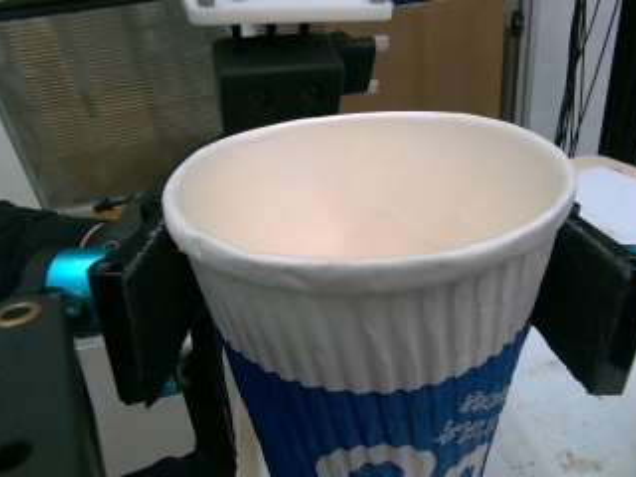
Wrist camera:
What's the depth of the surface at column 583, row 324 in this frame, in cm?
8.0cm
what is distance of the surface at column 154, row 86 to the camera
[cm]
187.1cm
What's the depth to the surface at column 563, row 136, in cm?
125.7cm
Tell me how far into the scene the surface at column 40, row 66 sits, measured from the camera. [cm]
179.4cm
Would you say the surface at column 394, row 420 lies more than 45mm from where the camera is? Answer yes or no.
Yes
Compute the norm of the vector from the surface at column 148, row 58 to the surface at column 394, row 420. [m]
2.056m
